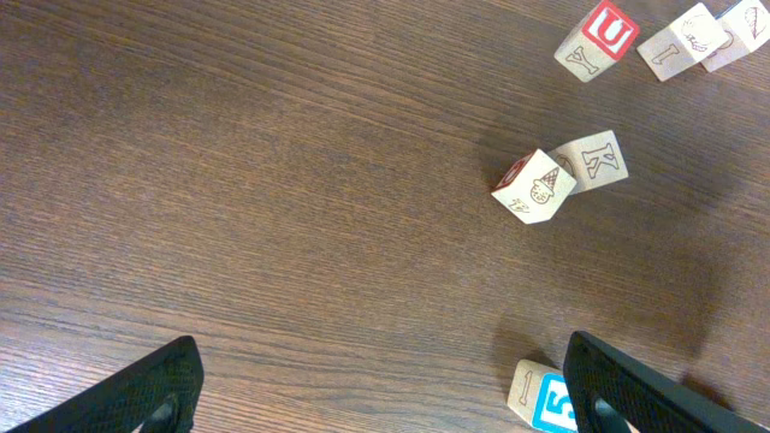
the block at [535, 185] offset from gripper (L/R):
3.4 inches to the right
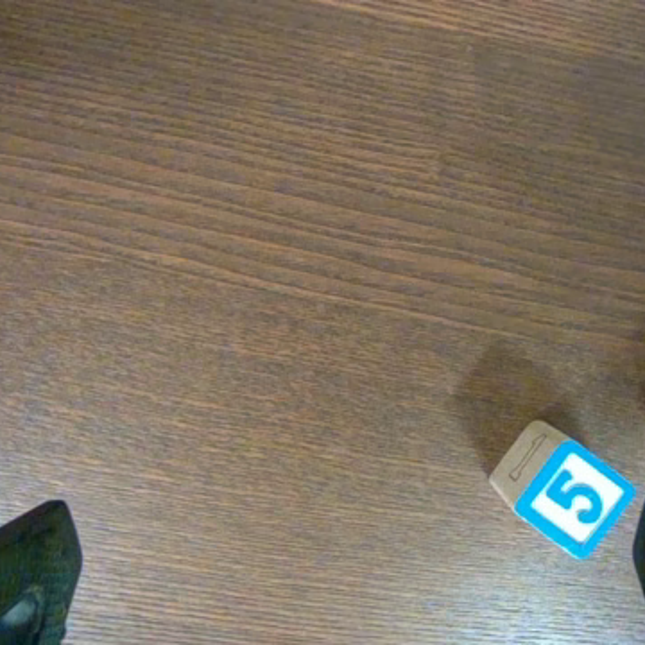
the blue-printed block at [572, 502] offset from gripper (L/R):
2.7 inches to the right
